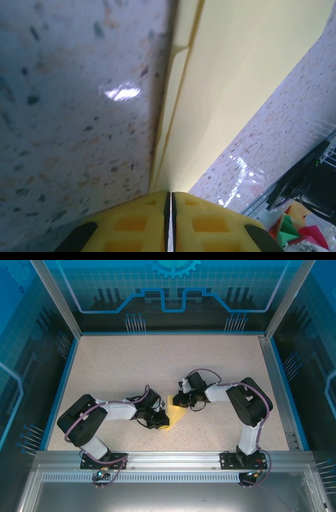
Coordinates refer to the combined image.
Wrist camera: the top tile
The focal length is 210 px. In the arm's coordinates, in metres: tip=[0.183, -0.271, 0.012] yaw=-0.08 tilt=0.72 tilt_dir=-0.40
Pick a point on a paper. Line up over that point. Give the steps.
Paper: pixel (236, 78)
Going straight down, the gripper lands at: (165, 195)
Error right in the picture ≈ 0.036 m
Error up in the picture ≈ 0.048 m
Picture right, in the arm's axes = (cos(yaw), sin(yaw)) = (cos(-0.08), sin(-0.08)) = (0.997, -0.080)
Picture up, in the arm's axes = (-sin(yaw), cos(yaw)) = (0.080, 0.997)
Move = error right × picture right + error up × picture up = 0.036 × (0.997, -0.080) + 0.048 × (0.080, 0.997) = (0.040, 0.045) m
New position = tip + move = (0.183, -0.271) + (0.040, 0.045) = (0.223, -0.226) m
Length of the move = √(0.040² + 0.045²) = 0.060 m
Lined up before the move (within 0.02 m)? 0.060 ≥ 0.02, so no
